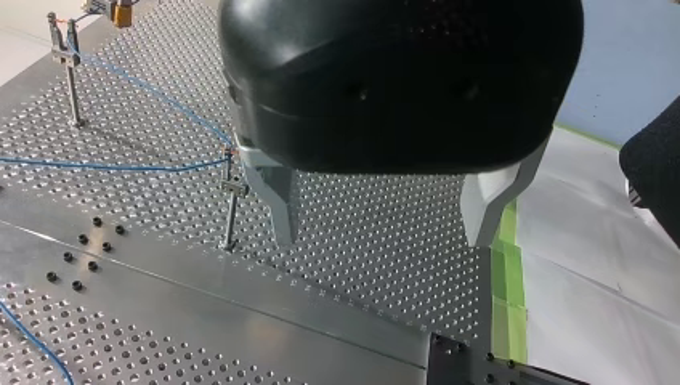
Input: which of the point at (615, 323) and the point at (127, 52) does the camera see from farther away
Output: the point at (127, 52)
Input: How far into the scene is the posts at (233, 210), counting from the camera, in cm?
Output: approx. 60.0 centimetres
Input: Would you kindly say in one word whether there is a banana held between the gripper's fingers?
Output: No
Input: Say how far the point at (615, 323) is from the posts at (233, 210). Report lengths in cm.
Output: approx. 58.5 centimetres
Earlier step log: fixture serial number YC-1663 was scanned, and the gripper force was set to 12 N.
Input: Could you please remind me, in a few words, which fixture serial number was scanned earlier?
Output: It was YC-1663.
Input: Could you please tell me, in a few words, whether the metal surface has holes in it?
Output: Yes, it has many holes.
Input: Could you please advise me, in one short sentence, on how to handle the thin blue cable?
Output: Lift it gently and avoid pulling it tight or snagging it.
